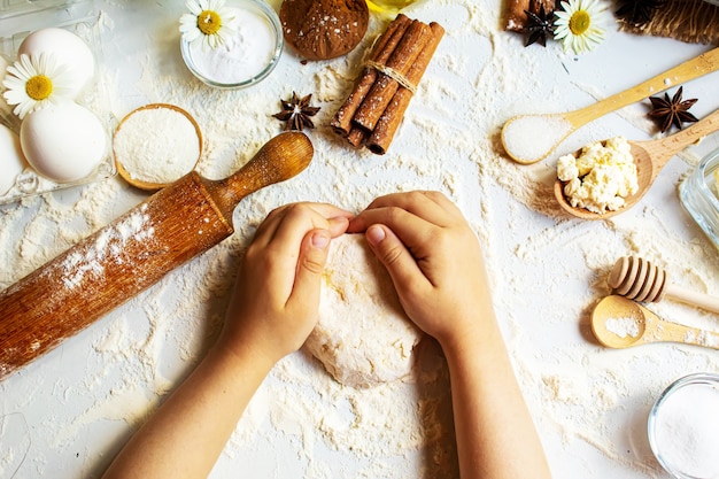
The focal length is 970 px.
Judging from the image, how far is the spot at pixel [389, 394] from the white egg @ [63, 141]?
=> Approximately 9 inches.
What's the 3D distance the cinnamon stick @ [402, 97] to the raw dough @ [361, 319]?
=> Approximately 5 inches.
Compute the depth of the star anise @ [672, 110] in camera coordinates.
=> Approximately 22 inches.
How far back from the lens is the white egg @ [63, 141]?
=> Approximately 21 inches.
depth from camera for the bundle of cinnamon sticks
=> Approximately 22 inches.
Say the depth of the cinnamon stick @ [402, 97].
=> Approximately 22 inches.
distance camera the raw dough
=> Approximately 21 inches.
